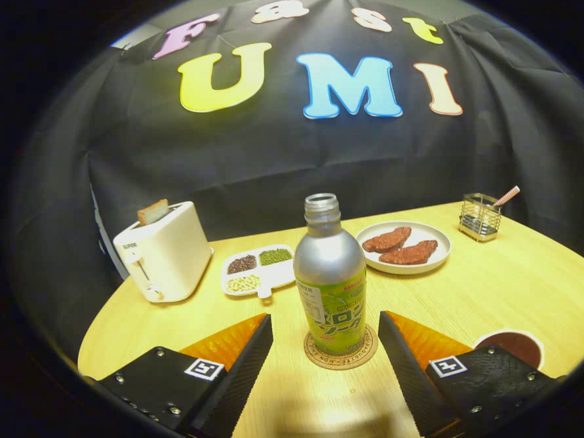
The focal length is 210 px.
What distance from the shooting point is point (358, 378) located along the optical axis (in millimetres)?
154

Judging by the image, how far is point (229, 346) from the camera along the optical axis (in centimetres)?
9.2

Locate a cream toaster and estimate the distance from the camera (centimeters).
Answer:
(164, 254), 29.8 centimeters

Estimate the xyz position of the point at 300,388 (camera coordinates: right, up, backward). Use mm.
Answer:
(-2, -199, -155)

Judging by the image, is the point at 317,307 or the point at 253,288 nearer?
the point at 317,307

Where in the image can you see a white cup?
(512,345)

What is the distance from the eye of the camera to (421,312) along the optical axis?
219mm

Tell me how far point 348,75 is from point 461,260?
684 mm

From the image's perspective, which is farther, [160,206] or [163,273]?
[160,206]

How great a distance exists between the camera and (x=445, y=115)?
559 mm

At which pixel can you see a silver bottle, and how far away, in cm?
(331, 277), 13.9 cm

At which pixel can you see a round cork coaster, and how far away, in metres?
[343,362], 0.176 metres

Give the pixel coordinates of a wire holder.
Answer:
(480, 217)

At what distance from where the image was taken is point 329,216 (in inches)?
5.59

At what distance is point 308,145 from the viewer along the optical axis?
0.599m

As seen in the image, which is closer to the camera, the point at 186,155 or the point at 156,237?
the point at 156,237

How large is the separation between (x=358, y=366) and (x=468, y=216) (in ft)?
1.575

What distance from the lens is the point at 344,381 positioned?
0.155 m

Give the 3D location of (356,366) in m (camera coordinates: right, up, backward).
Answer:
(0.061, -0.179, -0.169)

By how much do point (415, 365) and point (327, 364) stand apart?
161 millimetres

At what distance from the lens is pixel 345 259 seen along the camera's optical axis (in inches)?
5.52

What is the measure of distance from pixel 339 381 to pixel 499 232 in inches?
20.67
